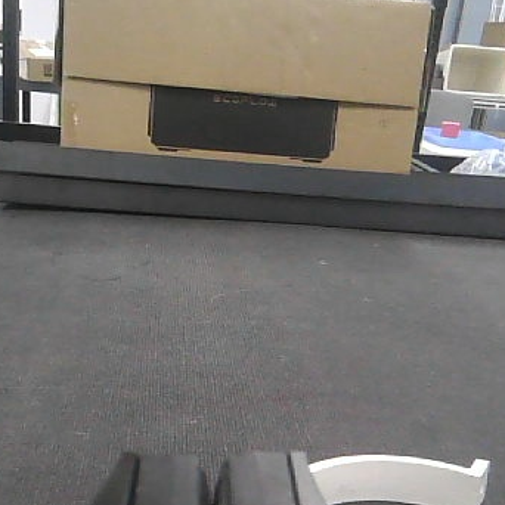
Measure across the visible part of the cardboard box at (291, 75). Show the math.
Actual size ≈ 45.2 cm
Edge pixels: (64, 57), (419, 86)
Apparent size = √((419 − 64)² + (86 − 57)²) = 356 px
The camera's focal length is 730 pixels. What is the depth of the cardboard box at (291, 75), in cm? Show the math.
Depth = focal length × actual size / apparent size = 730 × 45.2 / 356 = 92.7 cm
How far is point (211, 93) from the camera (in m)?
0.93
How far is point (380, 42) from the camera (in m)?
0.92
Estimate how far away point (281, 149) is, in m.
0.95
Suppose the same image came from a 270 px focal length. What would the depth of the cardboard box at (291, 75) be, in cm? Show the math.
Depth = focal length × actual size / apparent size = 270 × 45.2 / 356 = 34.3 cm
